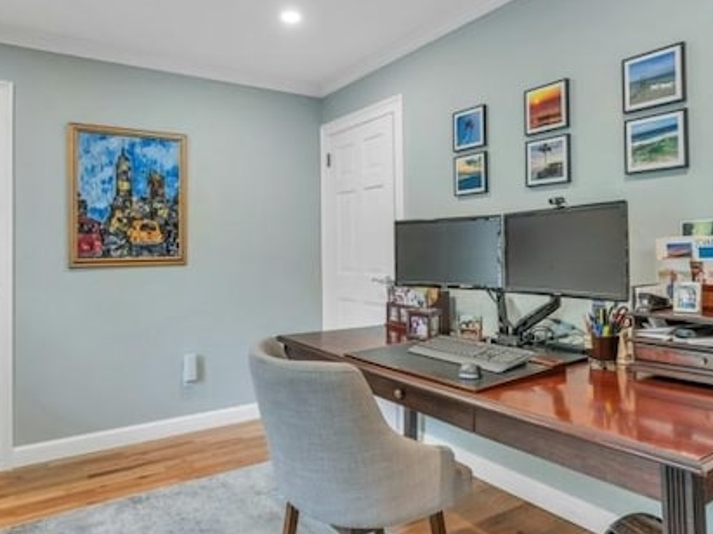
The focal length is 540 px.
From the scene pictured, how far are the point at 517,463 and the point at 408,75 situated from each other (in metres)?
2.13

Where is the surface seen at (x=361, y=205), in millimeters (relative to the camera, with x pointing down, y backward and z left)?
(-410, -3519, -26)

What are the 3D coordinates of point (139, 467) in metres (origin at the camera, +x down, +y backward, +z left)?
(1.07, -2.85, 1.16)

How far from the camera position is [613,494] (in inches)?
85.8

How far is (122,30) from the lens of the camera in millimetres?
2765

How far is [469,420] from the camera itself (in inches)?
60.9

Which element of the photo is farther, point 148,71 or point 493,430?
point 148,71

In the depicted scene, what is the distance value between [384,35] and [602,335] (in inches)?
79.0

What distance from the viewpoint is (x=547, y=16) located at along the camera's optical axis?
2.34m

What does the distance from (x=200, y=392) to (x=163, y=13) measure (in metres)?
2.25

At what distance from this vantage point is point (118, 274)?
311 centimetres

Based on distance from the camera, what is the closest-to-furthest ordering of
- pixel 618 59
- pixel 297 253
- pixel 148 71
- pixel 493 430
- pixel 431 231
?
pixel 493 430, pixel 618 59, pixel 431 231, pixel 148 71, pixel 297 253

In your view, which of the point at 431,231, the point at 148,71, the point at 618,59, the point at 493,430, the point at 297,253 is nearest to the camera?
the point at 493,430

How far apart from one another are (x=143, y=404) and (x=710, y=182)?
9.96ft

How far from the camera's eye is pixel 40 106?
2823 millimetres

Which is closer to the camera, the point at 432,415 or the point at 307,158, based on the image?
the point at 432,415

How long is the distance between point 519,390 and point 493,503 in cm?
119

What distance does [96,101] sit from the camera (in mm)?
2991

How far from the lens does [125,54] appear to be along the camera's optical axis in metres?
3.04

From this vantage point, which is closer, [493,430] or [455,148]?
[493,430]

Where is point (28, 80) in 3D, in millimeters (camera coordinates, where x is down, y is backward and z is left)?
(-1025, -2784, 1803)

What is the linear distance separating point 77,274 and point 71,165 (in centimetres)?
62

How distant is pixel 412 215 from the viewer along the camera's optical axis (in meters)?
3.11
